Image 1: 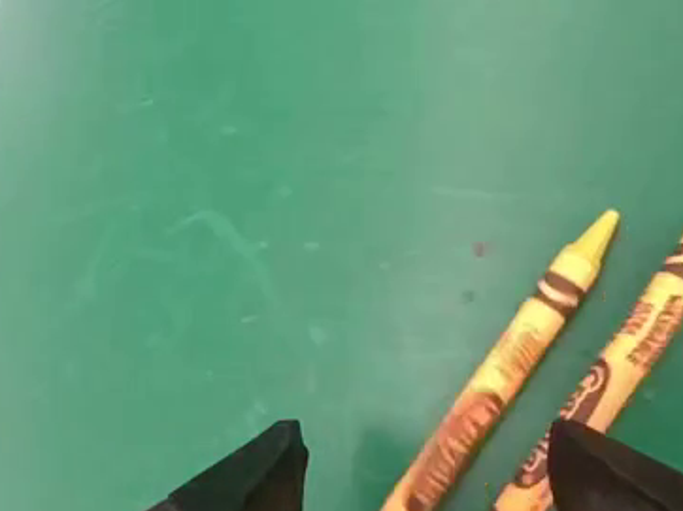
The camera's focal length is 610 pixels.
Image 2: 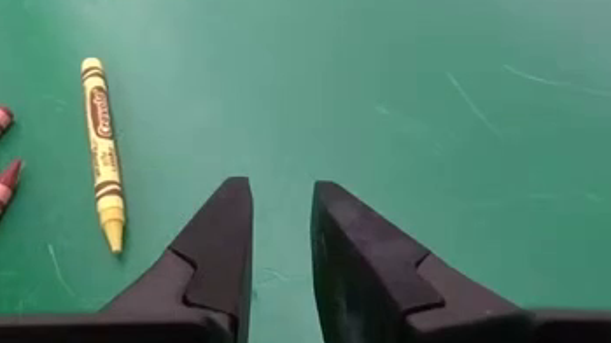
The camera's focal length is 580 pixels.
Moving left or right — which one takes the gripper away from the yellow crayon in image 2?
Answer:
right
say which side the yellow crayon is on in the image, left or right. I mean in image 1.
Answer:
right
